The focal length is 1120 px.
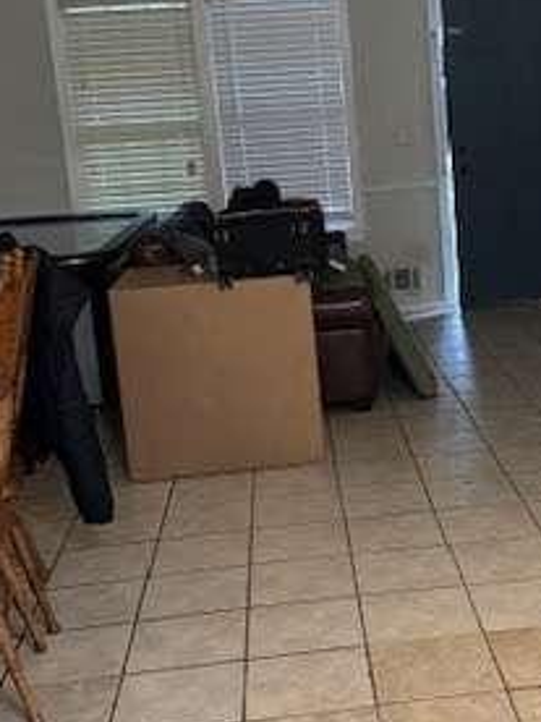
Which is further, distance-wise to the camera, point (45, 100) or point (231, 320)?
point (45, 100)

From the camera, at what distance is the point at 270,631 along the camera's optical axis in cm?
303

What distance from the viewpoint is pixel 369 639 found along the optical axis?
292 centimetres

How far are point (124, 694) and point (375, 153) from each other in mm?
4535

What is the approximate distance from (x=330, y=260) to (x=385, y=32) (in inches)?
77.7

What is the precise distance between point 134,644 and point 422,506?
3.82 ft

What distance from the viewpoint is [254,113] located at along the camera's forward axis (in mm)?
6693

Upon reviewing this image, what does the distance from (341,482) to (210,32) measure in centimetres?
348

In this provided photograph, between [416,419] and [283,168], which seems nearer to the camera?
[416,419]

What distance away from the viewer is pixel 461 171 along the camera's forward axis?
6.74m

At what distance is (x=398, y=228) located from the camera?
684 cm

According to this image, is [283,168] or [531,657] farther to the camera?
[283,168]

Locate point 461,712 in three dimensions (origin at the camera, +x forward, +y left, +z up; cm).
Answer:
(252, -43, -79)

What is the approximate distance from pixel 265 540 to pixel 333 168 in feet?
11.8

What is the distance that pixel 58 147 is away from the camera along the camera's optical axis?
672 centimetres

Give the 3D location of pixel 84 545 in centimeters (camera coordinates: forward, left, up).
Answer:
(380, 60, -60)

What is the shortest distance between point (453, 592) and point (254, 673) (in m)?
0.64

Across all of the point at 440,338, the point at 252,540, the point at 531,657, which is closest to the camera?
the point at 531,657

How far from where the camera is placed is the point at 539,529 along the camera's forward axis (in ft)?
11.4

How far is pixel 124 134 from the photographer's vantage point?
22.1 ft

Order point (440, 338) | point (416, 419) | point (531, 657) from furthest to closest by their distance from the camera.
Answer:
point (440, 338) → point (416, 419) → point (531, 657)

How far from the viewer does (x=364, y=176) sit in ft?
22.2

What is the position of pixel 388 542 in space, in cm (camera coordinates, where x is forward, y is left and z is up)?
(352, -37, -57)
